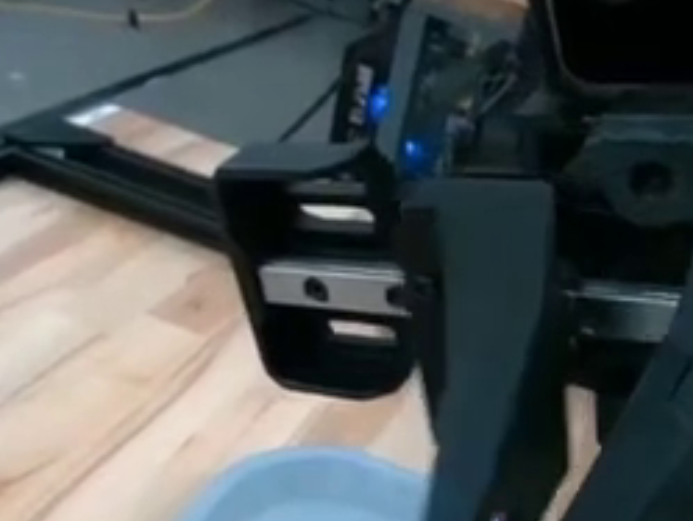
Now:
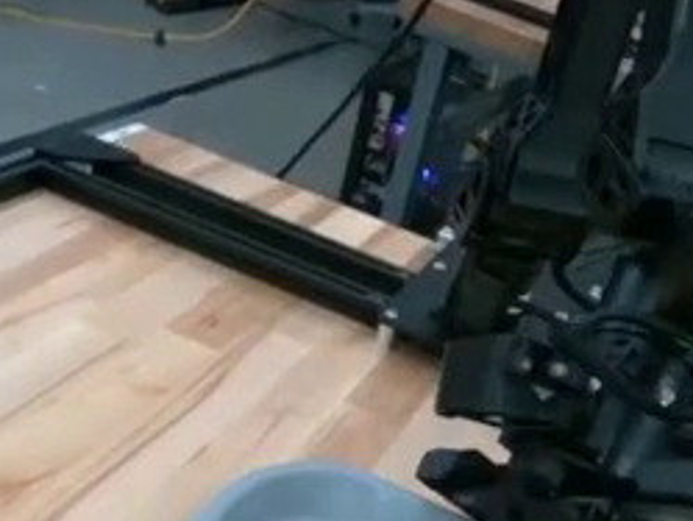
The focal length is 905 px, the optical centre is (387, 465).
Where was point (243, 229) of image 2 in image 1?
[224, 210]
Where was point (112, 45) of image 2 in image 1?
[84, 29]
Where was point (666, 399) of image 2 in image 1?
moved
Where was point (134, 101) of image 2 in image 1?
[111, 85]
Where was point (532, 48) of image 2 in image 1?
[514, 12]
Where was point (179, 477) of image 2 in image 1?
[168, 469]
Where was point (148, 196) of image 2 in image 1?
[125, 179]
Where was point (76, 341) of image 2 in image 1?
[56, 332]
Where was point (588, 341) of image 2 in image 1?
moved
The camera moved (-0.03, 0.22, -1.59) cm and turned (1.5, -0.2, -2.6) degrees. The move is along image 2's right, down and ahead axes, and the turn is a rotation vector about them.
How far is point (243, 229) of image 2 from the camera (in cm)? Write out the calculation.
Match in image 1: (224, 210)
Lens distortion: small
With the camera's turn undone = (224, 210) rotated by (-1.5, 0.2, 2.6) degrees = (240, 229)
Shift in x = 240 - 243 = -3 px, too small to triangulate
Depth by eye ≈ 73.3 cm
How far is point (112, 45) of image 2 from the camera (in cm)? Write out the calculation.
Match in image 1: (84, 29)
Lens distortion: small
With the camera's turn undone = (84, 29) rotated by (-1.5, 0.2, 2.6) degrees = (110, 45)
Shift in x = 110 - 112 = -2 px, too small to triangulate
Depth by eye ≈ 395.1 cm
